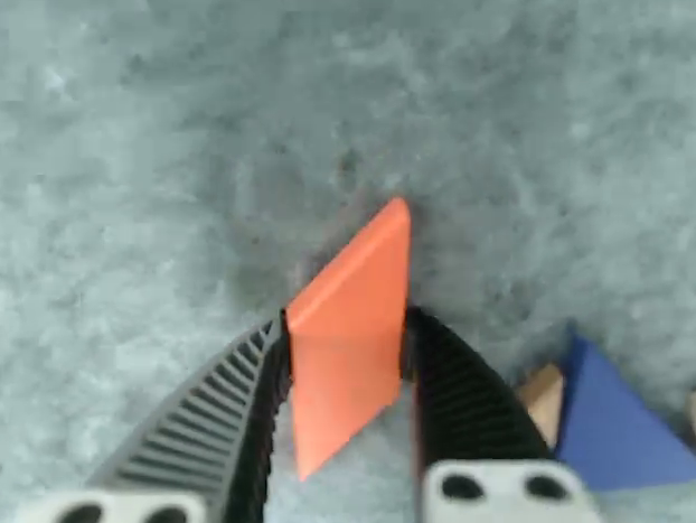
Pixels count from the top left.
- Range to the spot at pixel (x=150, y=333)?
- It's roughly 12.0 cm from the lens.
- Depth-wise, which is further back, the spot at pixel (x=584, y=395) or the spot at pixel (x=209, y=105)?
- The spot at pixel (x=584, y=395) is the more distant one.
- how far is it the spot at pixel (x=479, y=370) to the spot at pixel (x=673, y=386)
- Around 7.4 cm, point to point.
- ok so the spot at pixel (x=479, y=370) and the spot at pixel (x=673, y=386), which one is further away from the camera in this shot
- It's the spot at pixel (x=673, y=386).
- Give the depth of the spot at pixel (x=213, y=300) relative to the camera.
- The spot at pixel (x=213, y=300) sits about 11.8 cm away.
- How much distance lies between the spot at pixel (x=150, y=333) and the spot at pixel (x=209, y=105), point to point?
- Best guess: 5.6 cm.
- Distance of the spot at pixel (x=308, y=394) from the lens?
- Roughly 12.2 cm from the viewpoint.
